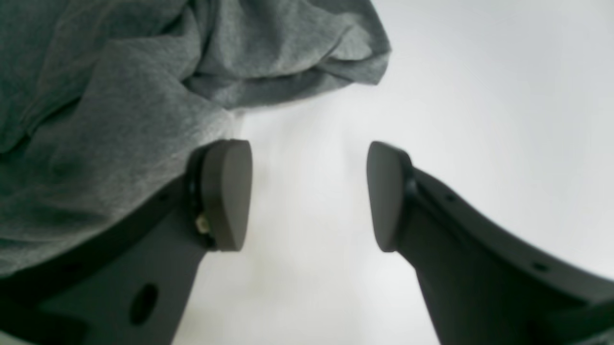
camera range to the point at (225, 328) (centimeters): 19.3
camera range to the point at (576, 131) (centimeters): 27.3
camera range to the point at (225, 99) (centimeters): 23.4
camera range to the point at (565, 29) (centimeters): 31.8
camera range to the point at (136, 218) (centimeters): 7.1
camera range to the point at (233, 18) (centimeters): 20.9
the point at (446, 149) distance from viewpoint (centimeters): 25.3
